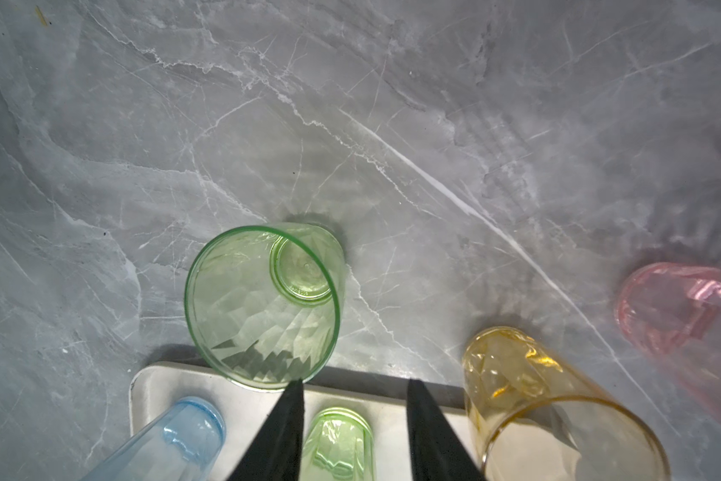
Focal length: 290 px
jaw tips to the pink tumbler at (678, 312) forward along the gripper's pointing direction - 9cm
left/right shift for the pink tumbler at (678, 312) - Right 24cm
